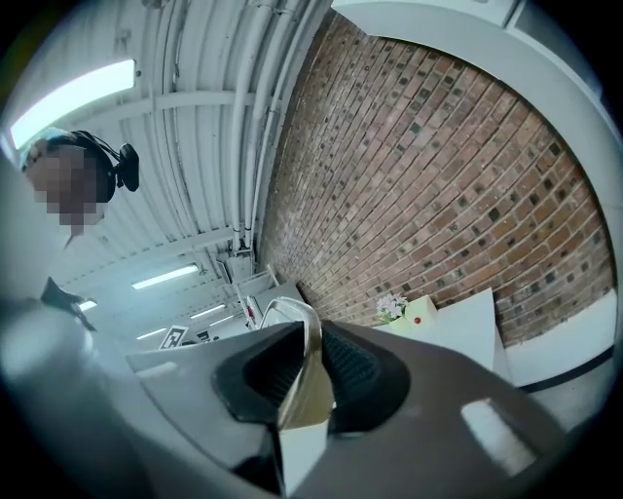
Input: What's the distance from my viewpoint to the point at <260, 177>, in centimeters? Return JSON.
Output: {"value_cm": 143.3}
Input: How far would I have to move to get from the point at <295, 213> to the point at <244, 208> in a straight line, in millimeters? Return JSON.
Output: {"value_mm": 967}
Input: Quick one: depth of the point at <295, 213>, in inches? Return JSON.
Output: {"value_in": 53.7}
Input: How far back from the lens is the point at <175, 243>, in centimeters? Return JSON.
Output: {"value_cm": 179.0}
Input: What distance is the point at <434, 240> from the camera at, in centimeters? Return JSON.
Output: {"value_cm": 51.9}
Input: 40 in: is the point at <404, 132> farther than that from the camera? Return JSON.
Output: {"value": false}
